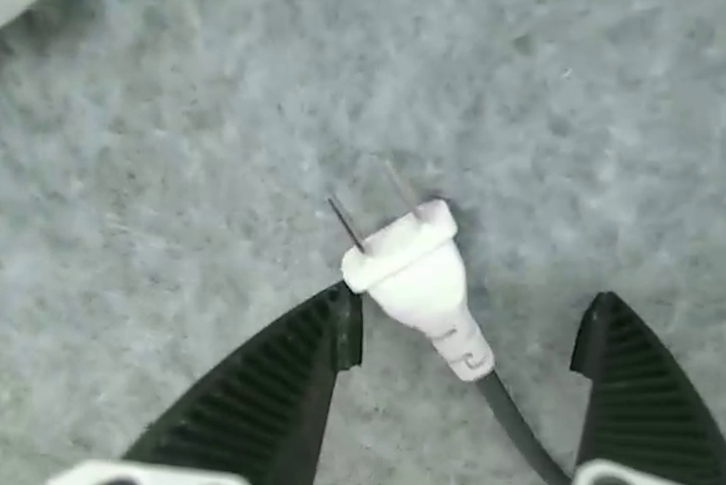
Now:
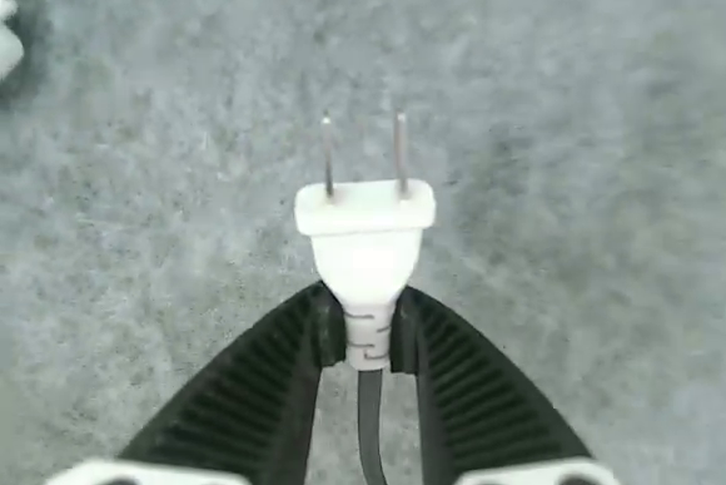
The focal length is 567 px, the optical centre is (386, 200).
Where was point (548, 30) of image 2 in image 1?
out of view
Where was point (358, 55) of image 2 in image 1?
[575, 80]
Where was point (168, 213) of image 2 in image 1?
[233, 240]
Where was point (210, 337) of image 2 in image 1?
hidden
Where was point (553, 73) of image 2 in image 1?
out of view
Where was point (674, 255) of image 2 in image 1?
out of view
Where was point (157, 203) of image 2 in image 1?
[220, 224]
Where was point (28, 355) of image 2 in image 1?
[16, 372]
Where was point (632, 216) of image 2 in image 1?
out of view
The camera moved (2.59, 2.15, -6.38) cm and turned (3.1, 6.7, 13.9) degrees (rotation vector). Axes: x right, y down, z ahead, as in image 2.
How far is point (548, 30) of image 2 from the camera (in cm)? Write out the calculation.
Same point in image 1: out of view, so can't triangulate
Depth: about 18.6 cm
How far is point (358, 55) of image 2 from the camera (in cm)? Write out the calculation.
Same point in image 1: (575, 80)
Lens distortion: small
Corrected for the turn = (575, 80) rotated by (-3.1, -6.7, -13.9) degrees = (474, 82)
Disparity in x = 474 - 358 = 116 px
Pixels from centre = 474 - 386 = 88 px
Depth = (focal length * move right - pixels from centre * move ahead) / disparity = (567 * 2.59 - 88 * (-6.38)) / 116 = (1468.53 - (-561.44)) / 116 = 2029.97 / 116 = 17.5 cm
